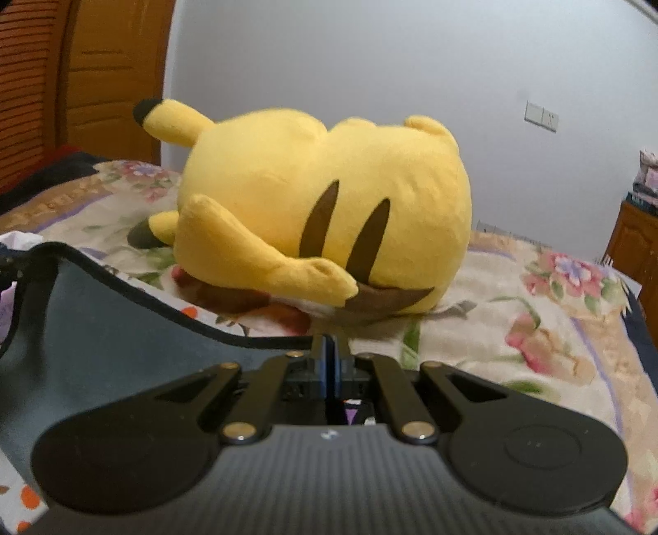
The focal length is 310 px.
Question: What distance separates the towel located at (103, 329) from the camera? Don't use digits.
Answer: Fifteen centimetres.

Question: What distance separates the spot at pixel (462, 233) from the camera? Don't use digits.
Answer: Thirty centimetres.

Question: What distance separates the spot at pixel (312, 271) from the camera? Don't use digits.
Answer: Twenty-nine centimetres.

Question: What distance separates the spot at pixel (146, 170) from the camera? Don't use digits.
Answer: Sixty-nine centimetres.

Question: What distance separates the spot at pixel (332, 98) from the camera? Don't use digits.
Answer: One hundred twenty-three centimetres.

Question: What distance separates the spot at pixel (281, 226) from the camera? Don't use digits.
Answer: Thirty-three centimetres.

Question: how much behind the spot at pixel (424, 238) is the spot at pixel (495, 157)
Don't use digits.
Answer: Eighty-five centimetres.

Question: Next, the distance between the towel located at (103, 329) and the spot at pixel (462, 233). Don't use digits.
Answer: Thirty-three centimetres.

